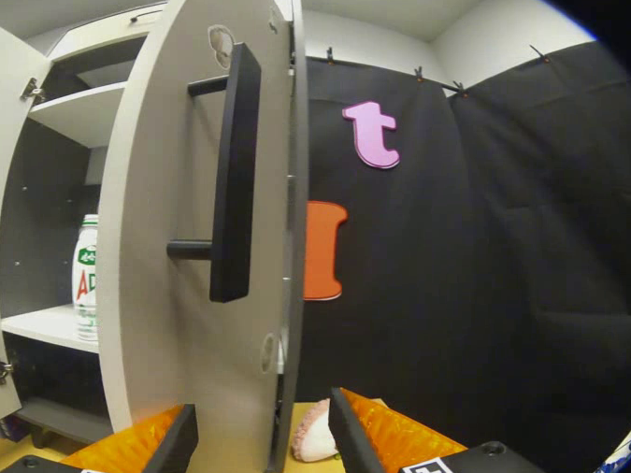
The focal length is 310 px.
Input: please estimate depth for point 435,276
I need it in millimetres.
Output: around 920 mm
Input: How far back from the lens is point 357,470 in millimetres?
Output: around 76 mm
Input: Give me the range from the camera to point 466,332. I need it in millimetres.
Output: around 917 mm
